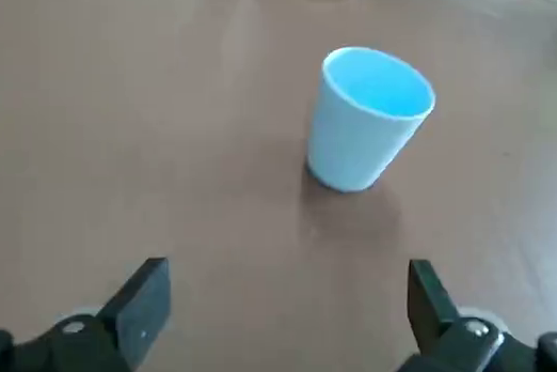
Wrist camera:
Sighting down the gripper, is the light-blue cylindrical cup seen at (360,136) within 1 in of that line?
Nope.

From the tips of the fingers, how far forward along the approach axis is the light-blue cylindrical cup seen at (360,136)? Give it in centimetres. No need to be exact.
11 cm.

